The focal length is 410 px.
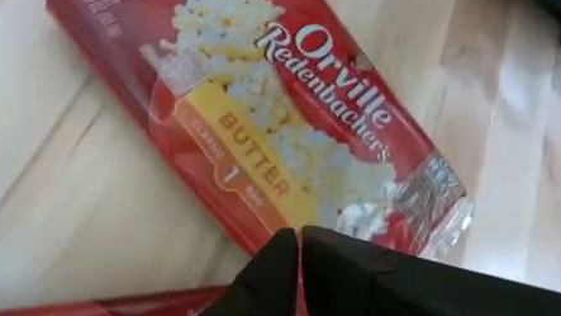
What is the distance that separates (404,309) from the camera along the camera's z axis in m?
0.055

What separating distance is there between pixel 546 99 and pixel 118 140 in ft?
0.866

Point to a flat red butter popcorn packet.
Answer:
[256, 121]

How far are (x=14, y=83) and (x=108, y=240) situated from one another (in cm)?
6.3

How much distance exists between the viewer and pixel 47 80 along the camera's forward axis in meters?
0.141

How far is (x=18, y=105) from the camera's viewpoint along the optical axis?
135 millimetres

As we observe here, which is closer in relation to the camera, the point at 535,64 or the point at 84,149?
the point at 84,149

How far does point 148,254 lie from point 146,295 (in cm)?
1.8

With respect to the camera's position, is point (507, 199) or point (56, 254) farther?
point (507, 199)

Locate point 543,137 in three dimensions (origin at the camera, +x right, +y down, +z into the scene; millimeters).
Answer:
(163, -12, 261)

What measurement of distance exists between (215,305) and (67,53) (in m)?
0.123

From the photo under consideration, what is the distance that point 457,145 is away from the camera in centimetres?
22.5

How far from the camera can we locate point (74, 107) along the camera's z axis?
5.62 inches

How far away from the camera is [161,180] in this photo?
150 millimetres

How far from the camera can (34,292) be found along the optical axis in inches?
4.83

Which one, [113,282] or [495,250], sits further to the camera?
[495,250]

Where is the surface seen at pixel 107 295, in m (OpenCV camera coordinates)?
(-0.058, 0.046, 0.132)

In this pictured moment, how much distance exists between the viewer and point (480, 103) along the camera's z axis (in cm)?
24.2
